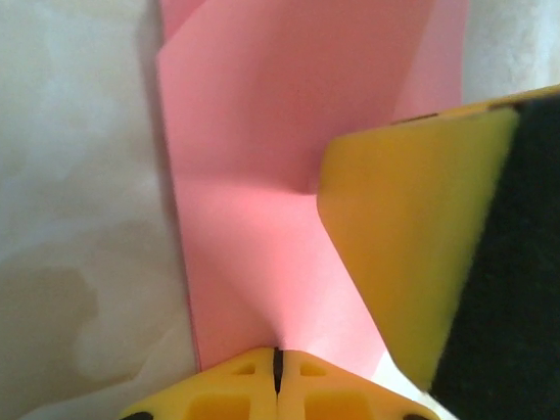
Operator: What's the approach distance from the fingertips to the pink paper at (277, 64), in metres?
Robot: Looks like 0.015 metres.
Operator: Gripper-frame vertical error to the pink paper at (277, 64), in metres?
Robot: Go 0.065 metres up.
